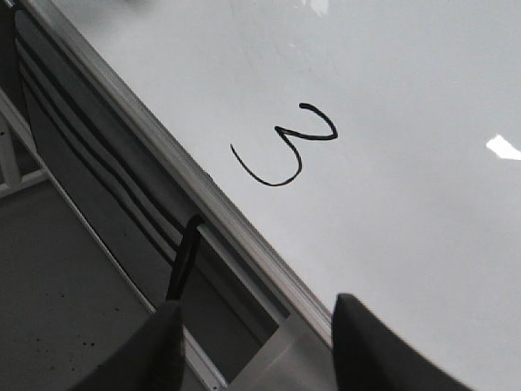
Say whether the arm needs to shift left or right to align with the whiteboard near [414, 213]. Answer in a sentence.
To center on the whiteboard, the arm must translate right.

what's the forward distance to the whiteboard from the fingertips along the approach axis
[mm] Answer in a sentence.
The forward distance from the fingertips along the approach axis to the whiteboard is 175 millimetres.

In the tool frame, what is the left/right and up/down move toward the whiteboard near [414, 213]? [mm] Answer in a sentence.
Aligning the claw with the whiteboard near [414, 213] in the gripper's own frame takes 103 millimetres right and 35 millimetres down.

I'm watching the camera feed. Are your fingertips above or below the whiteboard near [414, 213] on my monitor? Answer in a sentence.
The fingertips appear below the whiteboard near [414, 213] in the 2D image.

